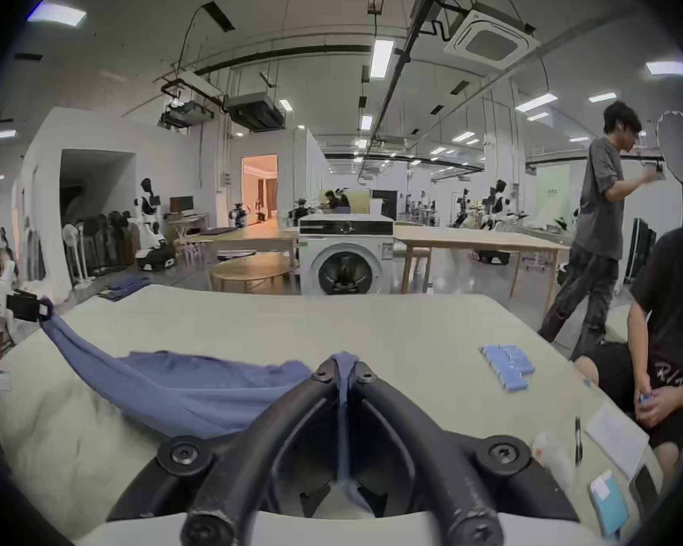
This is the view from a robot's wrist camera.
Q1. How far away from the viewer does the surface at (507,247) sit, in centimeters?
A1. The camera is 131.3 cm from the surface at (507,247).

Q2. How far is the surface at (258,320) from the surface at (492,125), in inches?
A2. Roughly 284.2 in in a straight line.

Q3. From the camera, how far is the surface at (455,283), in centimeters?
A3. Approximately 273.2 cm.

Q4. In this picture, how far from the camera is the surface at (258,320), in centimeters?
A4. Somewhere near 70.5 cm.

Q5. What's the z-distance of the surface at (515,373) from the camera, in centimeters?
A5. About 40.8 cm.

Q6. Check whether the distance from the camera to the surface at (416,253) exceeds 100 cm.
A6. yes

